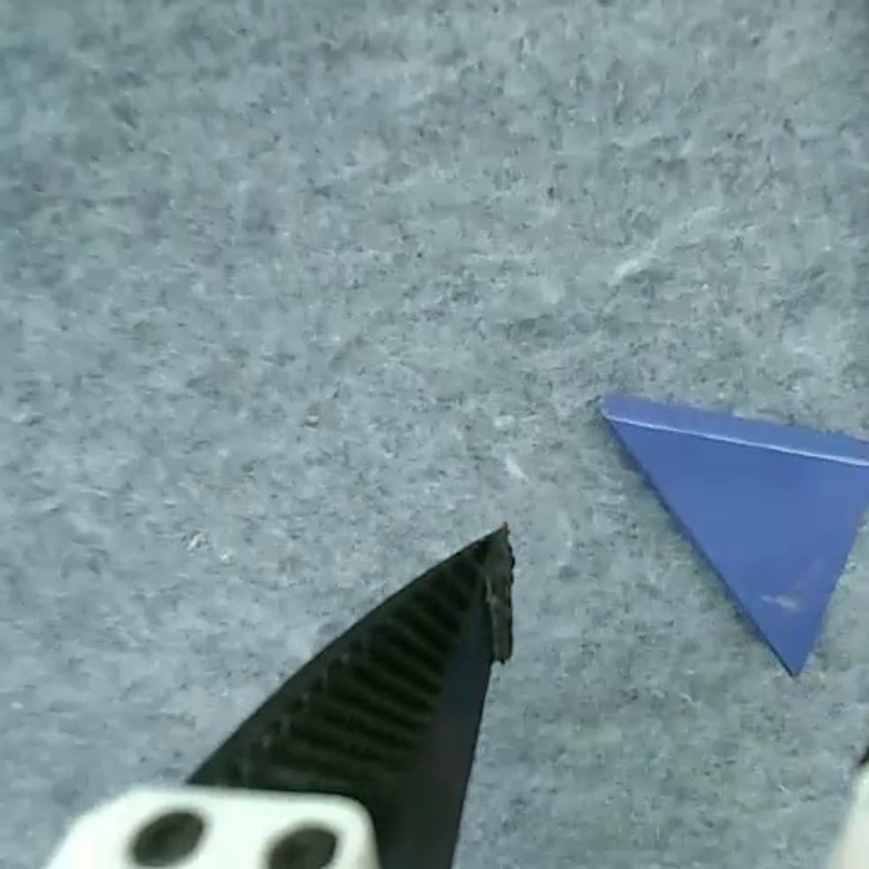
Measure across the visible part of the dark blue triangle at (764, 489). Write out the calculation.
True size ≈ 3.1 cm
Edge pixels: (692, 542), (843, 433)
Apparent size = √((843 − 692)² + (542 − 433)²) = 186 px
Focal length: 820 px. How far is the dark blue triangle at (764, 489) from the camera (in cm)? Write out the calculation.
Depth = focal length × true size / apparent size = 820 × 3.1 / 186 = 13.7 cm
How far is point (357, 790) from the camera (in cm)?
8.1
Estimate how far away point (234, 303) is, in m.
0.134
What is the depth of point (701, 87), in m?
0.120
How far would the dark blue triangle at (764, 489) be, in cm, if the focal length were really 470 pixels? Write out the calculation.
Depth = focal length × true size / apparent size = 470 × 3.1 / 186 = 7.8 cm
